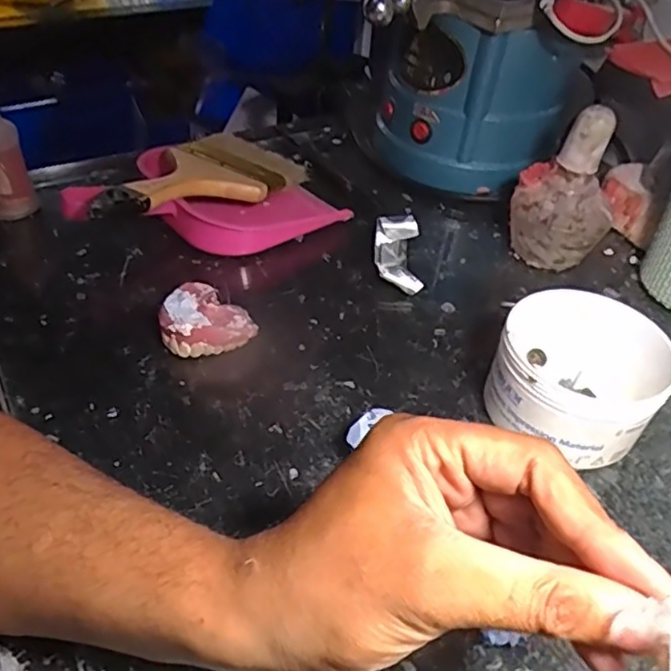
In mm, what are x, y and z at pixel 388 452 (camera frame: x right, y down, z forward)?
(17, 39, 212)

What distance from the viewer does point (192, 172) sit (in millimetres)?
507

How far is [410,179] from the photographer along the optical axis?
58.9cm

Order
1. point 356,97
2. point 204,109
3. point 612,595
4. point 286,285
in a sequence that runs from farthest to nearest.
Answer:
1. point 204,109
2. point 356,97
3. point 286,285
4. point 612,595

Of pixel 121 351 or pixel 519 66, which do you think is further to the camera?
pixel 519 66

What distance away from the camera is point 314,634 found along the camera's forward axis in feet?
0.647

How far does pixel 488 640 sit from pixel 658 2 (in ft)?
1.799

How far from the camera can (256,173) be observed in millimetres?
550

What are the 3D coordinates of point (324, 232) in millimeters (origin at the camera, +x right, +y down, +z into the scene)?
(-10, -86, 537)

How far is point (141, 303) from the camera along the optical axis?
0.453 m

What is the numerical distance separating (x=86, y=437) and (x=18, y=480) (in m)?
0.106

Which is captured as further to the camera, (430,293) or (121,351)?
(430,293)

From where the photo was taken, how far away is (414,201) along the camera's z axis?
57.8 centimetres

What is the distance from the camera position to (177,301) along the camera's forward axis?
1.369 feet

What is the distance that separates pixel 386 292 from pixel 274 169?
17.0 centimetres

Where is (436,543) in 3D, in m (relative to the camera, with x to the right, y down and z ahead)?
(0.030, 0.062, 0.194)

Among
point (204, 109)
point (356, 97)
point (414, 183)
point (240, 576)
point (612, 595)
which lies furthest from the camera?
point (204, 109)

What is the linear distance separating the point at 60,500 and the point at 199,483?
10.6 centimetres

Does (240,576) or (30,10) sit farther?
(30,10)

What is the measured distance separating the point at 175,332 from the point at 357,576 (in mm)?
245

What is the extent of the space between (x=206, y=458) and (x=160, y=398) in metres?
0.055

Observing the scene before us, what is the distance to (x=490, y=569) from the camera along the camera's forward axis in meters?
0.188

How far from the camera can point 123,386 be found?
0.388m
